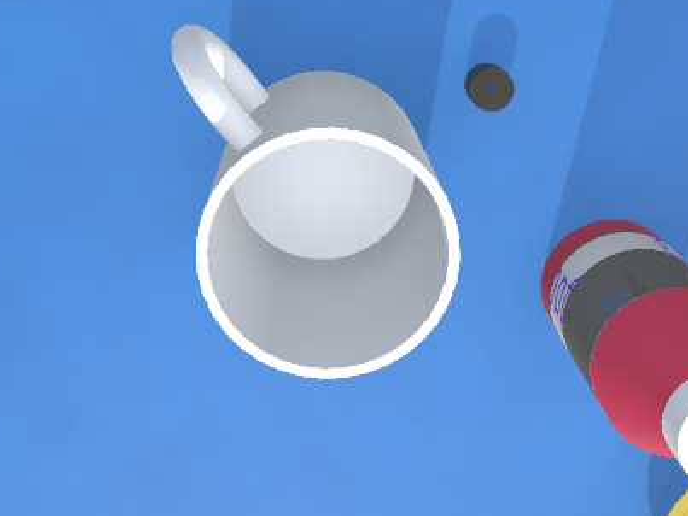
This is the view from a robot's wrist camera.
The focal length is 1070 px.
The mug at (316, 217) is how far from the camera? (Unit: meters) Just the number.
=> 0.40
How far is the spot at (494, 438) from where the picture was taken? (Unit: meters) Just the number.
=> 0.43
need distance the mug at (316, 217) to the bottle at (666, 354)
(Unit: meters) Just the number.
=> 0.14
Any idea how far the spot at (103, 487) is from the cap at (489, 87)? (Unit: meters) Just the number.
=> 0.22
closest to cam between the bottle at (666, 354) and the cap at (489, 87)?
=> bottle
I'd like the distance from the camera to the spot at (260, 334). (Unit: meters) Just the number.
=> 0.32
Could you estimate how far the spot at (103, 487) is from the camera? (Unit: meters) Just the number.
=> 0.43
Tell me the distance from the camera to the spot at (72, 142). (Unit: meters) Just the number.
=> 0.39
